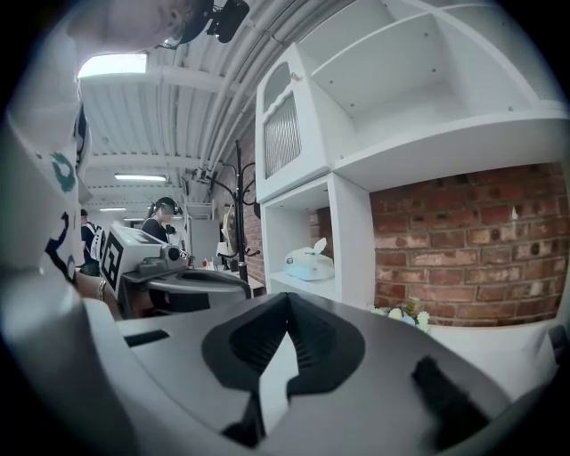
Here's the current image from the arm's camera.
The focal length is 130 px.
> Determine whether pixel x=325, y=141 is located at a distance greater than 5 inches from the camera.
yes
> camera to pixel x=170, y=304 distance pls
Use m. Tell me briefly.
Pixel x=170, y=304 sits 0.089 metres from the camera.
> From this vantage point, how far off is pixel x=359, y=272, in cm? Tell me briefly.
The camera is separated from pixel x=359, y=272 by 29.1 centimetres.
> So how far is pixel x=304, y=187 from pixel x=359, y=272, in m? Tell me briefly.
Straight-line distance, pixel x=304, y=187 to pixel x=359, y=272: 0.245 metres.
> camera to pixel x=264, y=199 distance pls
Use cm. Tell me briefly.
Pixel x=264, y=199 lies at roughly 44.5 centimetres from the camera.
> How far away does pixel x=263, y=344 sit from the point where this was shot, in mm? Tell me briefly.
The estimated depth of pixel x=263, y=344 from the camera is 74 millimetres.
